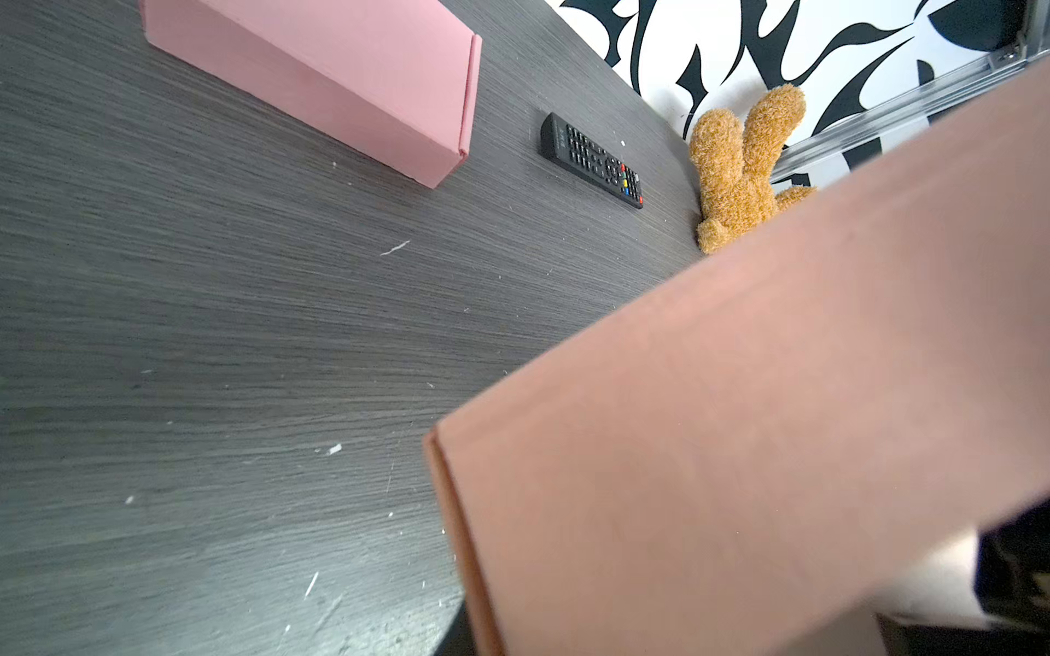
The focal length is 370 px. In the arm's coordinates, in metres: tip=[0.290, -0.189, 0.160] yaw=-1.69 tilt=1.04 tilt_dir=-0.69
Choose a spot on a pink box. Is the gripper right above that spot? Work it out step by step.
Pink box: at (366, 66)
Where the gripper would land: (347, 489)
Gap right in the picture ≈ -0.040 m (as if seen from straight overhead; perspective puts the point's pixel right of the landing spot)
Gap up in the picture ≈ 0.206 m
Picture right, in the arm's axes = (cos(yaw), sin(yaw)) = (cos(-1.69), sin(-1.69)) = (-0.119, -0.993)
Picture up, in the arm's axes = (-sin(yaw), cos(yaw)) = (0.993, -0.119)
Move = gap right * picture right + gap up * picture up = -0.040 * (-0.119, -0.993) + 0.206 * (0.993, -0.119) = (0.209, 0.015) m
New position = tip + move = (0.290, -0.189) + (0.209, 0.015) = (0.499, -0.174) m
Length of the move = sqrt(0.209^2 + 0.015^2) = 0.210 m
Lined up (within 0.02 m)? 0.210 >= 0.02, so no
